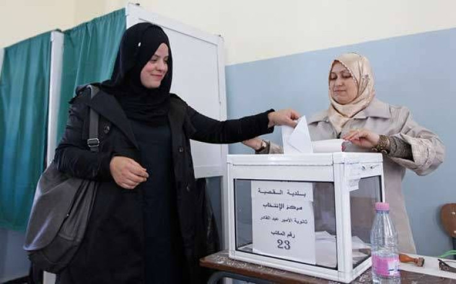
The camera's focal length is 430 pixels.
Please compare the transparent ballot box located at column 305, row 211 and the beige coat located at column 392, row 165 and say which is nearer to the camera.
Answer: the transparent ballot box
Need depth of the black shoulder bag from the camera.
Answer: 1.59 metres
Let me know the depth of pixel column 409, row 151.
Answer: 1.68 metres
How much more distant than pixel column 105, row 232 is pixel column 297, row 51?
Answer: 0.96 metres
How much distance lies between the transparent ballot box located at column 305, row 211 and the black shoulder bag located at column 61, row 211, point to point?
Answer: 0.88 metres
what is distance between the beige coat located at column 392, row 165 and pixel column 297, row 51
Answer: 1.01 metres
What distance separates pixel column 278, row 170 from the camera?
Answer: 1.50 metres
